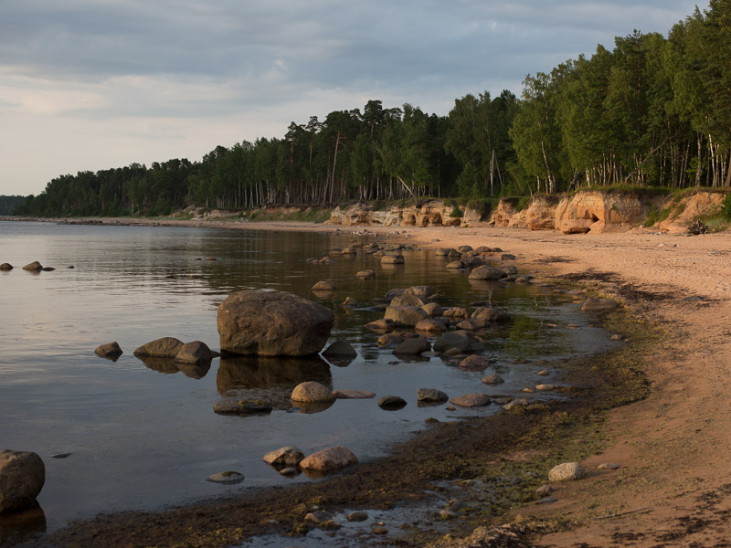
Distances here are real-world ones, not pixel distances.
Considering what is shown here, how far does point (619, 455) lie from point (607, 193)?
4805cm

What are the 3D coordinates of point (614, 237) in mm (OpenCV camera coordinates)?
(17698, -2629, 45469)

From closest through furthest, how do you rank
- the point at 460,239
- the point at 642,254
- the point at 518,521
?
the point at 518,521, the point at 642,254, the point at 460,239

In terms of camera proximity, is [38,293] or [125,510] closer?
[125,510]

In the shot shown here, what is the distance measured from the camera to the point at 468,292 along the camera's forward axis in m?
25.0

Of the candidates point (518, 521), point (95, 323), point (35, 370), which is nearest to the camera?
point (518, 521)

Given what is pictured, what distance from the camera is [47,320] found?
19231 mm

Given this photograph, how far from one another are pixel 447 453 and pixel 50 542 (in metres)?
4.61

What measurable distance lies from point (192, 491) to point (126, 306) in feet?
52.0

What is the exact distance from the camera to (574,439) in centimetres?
852

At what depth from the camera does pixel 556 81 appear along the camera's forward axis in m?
71.7

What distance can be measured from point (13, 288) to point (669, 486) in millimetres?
27194

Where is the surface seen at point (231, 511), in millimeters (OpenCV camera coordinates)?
(-1396, 2484, 6736)

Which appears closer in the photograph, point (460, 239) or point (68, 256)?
point (68, 256)

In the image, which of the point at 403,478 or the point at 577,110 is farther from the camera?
the point at 577,110

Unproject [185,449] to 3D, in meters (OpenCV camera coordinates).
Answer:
(-2.43, 2.38, 8.75)

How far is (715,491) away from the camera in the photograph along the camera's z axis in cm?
582

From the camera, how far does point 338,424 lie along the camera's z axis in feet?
32.3

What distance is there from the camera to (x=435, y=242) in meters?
57.9

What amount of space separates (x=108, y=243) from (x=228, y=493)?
6471 centimetres

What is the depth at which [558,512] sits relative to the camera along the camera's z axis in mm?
5951

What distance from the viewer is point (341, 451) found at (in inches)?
322

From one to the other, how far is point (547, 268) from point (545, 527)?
28.7m
